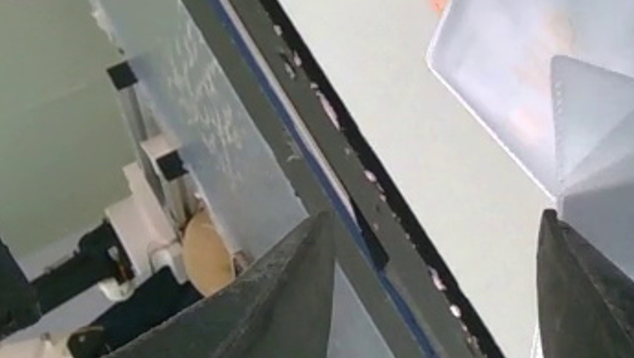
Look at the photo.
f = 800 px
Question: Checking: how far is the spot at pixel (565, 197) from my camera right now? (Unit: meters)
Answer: roughly 0.164 m

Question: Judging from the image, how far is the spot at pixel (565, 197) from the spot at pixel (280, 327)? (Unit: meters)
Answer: roughly 0.086 m

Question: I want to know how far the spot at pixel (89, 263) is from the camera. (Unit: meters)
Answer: roughly 1.149 m

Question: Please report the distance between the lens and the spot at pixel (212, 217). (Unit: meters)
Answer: roughly 0.883 m

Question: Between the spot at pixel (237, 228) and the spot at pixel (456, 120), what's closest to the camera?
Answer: the spot at pixel (456, 120)

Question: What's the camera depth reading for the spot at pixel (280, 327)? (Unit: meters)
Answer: roughly 0.102 m

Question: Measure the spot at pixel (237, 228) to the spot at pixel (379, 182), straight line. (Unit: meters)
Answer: roughly 0.423 m

